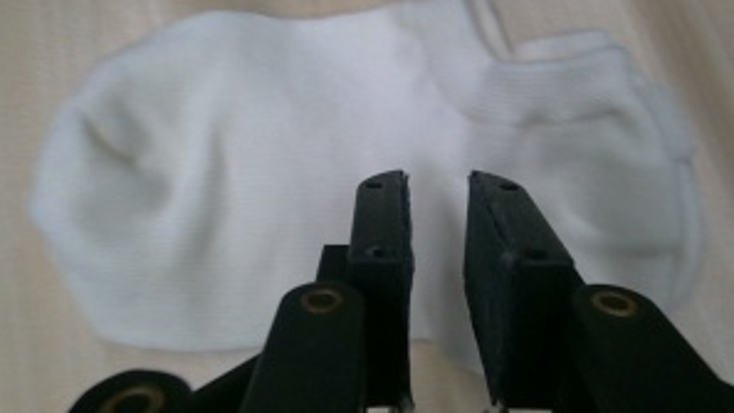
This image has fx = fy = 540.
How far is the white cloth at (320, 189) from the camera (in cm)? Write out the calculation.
Actual span ≈ 17.3 cm
Endpoints: (36, 219), (690, 152)
Apparent span = √((690 - 36)² + (219 - 152)²) = 657 px
Depth = focal length × actual span / apparent span = 540 × 17.3 / 657 = 14.2 cm
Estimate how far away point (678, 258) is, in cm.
13.3
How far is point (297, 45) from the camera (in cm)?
14.8
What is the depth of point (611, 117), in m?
0.139
